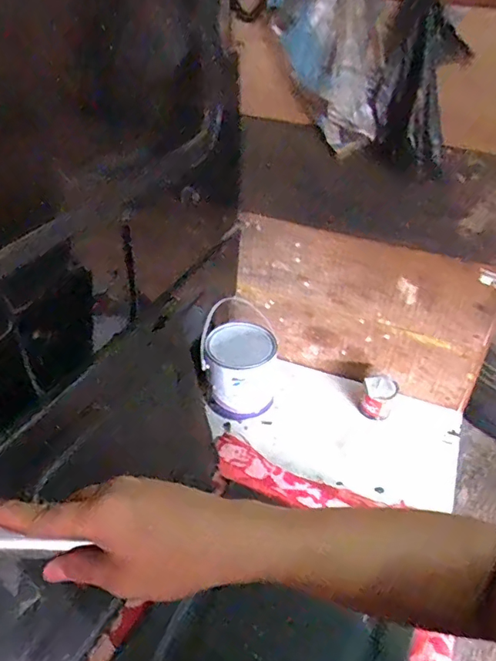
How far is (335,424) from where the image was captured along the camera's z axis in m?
0.999

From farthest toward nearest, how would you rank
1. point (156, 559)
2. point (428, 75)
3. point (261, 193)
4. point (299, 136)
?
1. point (261, 193)
2. point (299, 136)
3. point (428, 75)
4. point (156, 559)

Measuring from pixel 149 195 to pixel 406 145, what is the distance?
491mm

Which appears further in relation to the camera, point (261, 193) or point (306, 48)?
point (261, 193)

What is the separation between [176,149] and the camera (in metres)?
0.923

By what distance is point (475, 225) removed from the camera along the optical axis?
2.631ft

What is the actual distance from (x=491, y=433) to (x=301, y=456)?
107.9 cm

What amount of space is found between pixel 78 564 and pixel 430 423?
34.47 inches

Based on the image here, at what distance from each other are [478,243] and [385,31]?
0.363 metres

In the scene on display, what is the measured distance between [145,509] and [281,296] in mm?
804

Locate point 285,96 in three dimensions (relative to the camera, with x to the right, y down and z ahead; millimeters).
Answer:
(61, -378, 808)

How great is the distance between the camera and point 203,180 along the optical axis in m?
0.973

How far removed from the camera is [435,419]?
1045 millimetres

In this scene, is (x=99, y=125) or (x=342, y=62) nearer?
(x=342, y=62)

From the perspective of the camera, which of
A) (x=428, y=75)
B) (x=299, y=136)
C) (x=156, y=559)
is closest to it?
(x=156, y=559)

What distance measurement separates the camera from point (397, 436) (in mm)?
998

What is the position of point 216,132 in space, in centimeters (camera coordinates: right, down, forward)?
(-5.8, -35.9, 90.5)

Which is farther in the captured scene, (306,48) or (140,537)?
(306,48)

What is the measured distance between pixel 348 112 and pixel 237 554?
66.6 centimetres

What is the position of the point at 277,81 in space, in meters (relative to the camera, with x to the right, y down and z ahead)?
(0.048, -0.398, 0.799)

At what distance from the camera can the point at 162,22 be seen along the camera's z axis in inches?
31.00

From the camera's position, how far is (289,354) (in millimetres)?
1145

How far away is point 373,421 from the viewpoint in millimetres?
1017
